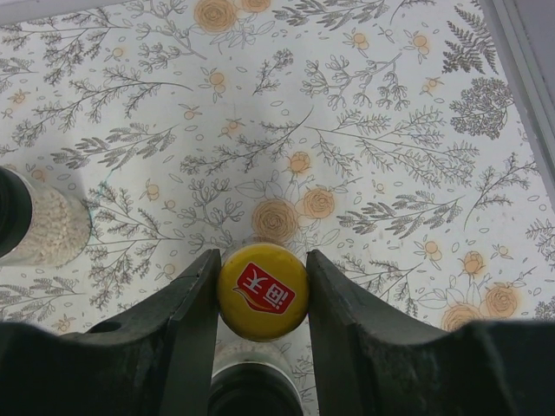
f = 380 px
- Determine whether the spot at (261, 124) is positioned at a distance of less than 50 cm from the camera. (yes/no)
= yes
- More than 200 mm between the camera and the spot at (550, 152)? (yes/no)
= yes
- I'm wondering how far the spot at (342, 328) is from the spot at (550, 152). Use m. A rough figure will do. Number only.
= 0.39
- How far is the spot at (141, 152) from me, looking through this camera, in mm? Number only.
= 323
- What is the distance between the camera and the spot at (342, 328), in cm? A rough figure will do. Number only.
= 7
